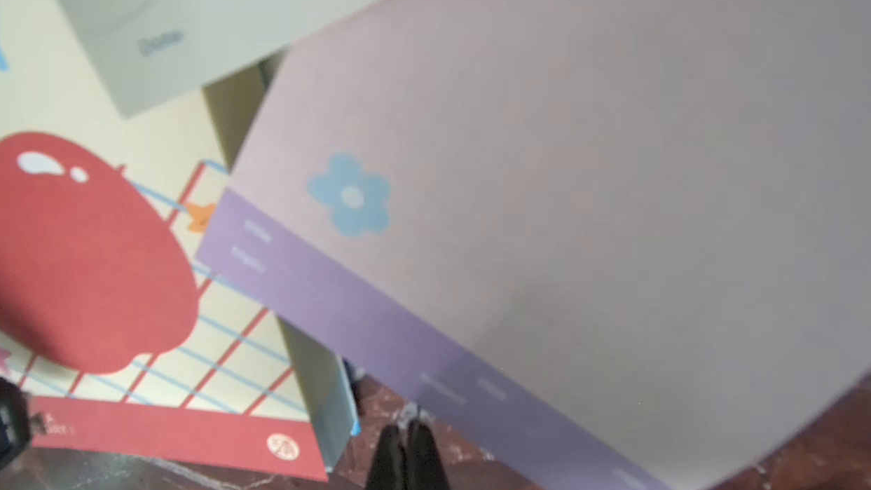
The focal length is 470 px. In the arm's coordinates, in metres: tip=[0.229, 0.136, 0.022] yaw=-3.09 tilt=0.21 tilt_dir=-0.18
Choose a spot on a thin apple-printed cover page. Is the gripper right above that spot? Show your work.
Thin apple-printed cover page: at (32, 207)
Where the gripper would land: (407, 437)
Error right in the picture ≈ -0.074 m
Error up in the picture ≈ 0.043 m
Picture right, in the arm's axes = (cos(yaw), sin(yaw)) = (cos(-3.09), sin(-3.09)) = (-0.999, -0.052)
Picture up, in the arm's axes = (-sin(yaw), cos(yaw)) = (0.052, -0.999)
Move = error right * picture right + error up * picture up = -0.074 * (-0.999, -0.052) + 0.043 * (0.052, -0.999) = (0.076, -0.039) m
Goal = tip + move = (0.229, 0.136) + (0.076, -0.039) = (0.305, 0.097) m
Length of the move = sqrt(0.076^2 + (-0.039)^2) = 0.085 m
Lined up (within 0.02 m)? 0.085 >= 0.02, so no
